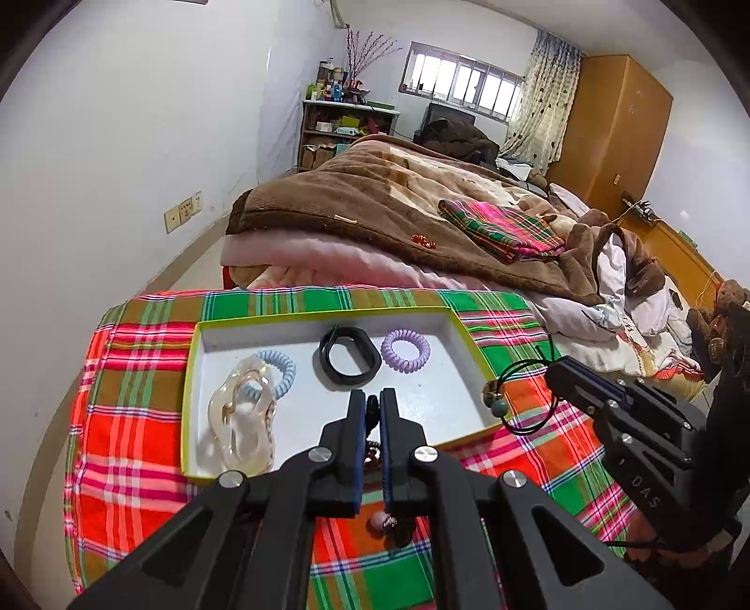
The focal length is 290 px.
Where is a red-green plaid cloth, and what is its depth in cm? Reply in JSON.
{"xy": [146, 337], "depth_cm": 24.7}
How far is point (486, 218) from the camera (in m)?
0.770
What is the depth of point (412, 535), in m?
0.168
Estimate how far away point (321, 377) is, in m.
0.265
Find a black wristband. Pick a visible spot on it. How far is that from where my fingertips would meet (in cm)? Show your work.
Where the fingertips would meet: pixel (369, 398), depth ~ 13.1 cm
Black wristband: pixel (357, 335), depth ~ 29.0 cm
Ahead = object depth - fingertip depth = 29.0 - 13.1 = 15.9 cm
Right of the fingertips ~ -1.2 cm
Down from the fingertips ~ -2.2 cm
Distance = sqrt(ahead**2 + right**2 + down**2) = sqrt(15.9**2 + (-1.2)**2 + (-2.2)**2) = 16.1 cm
